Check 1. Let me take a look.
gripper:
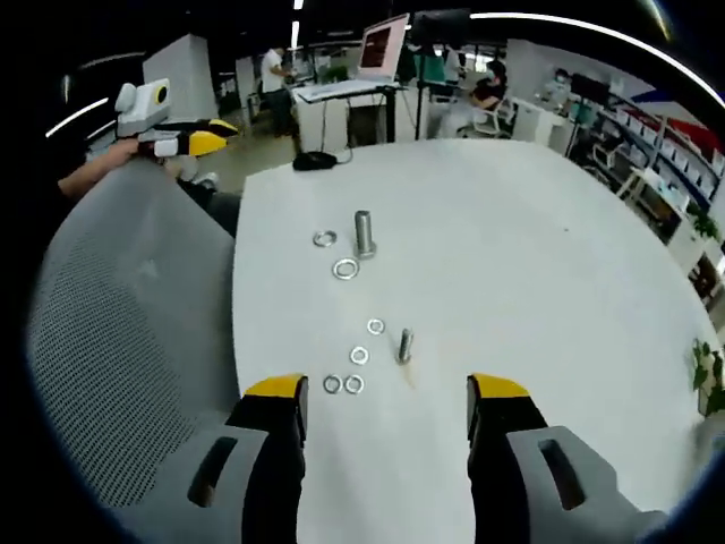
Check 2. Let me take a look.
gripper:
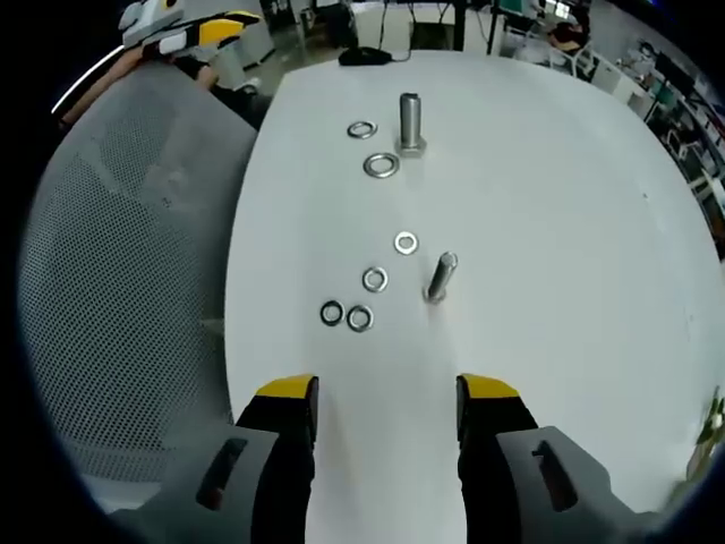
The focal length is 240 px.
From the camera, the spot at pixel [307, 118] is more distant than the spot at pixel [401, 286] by 10.3 cm.
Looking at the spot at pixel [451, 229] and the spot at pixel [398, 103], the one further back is the spot at pixel [398, 103].
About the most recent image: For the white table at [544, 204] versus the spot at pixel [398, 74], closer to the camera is the white table at [544, 204].
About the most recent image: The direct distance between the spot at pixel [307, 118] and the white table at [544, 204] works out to 32.0 cm.
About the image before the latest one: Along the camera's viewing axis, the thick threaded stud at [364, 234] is 29.5 cm out.
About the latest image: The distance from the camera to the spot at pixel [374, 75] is 32.4 cm.
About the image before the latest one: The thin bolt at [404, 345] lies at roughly 19.8 cm from the camera.
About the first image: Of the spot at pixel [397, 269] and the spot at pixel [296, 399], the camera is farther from the spot at pixel [397, 269].
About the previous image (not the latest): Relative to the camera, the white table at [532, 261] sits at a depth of 31.5 cm.
